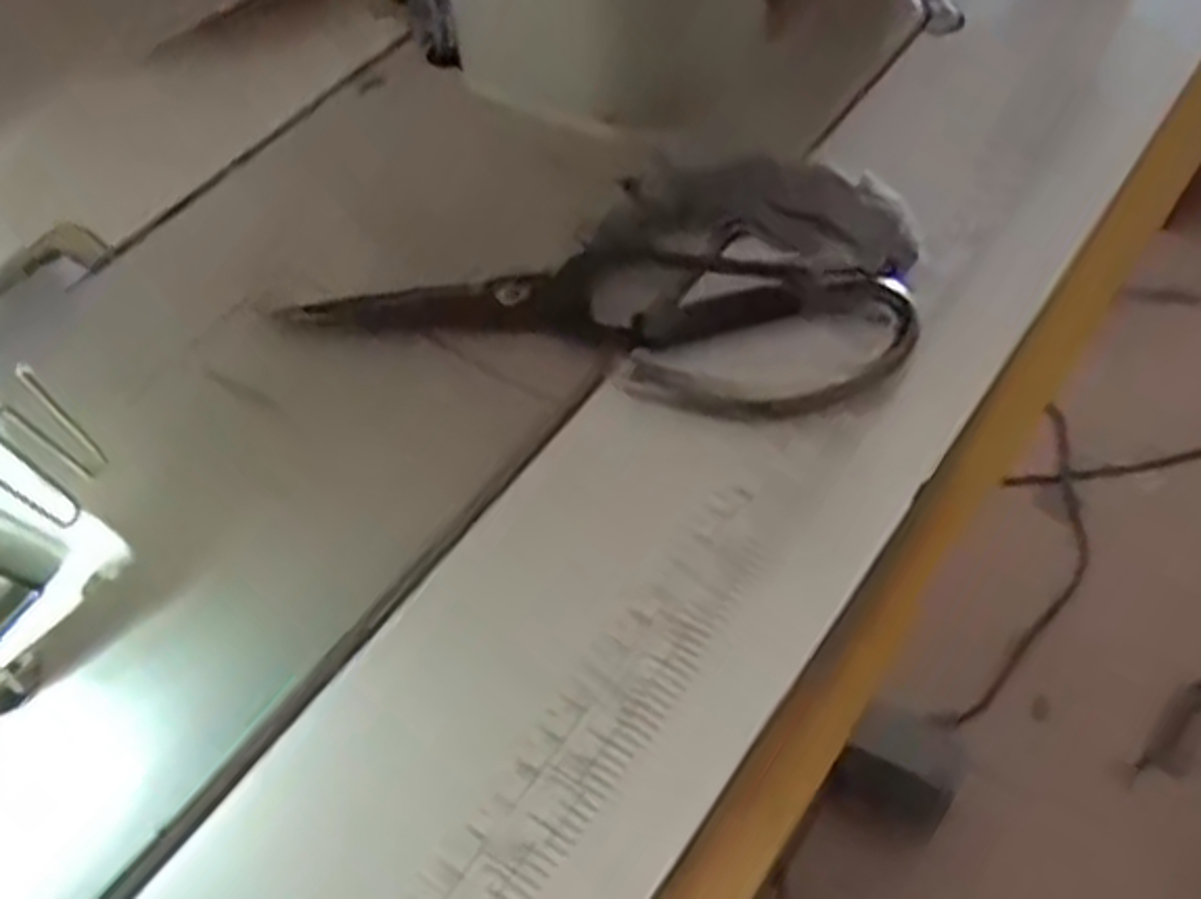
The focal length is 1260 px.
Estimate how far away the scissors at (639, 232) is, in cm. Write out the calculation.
Opposite edges: (273, 314), (914, 314)
Real size across the view ≈ 20.4 cm
Size in pixels = 914 − 273 = 641 px
Distance = focal length × real size ÷ size in pixels = 1260 × 20.4 ÷ 641 = 40.1 cm
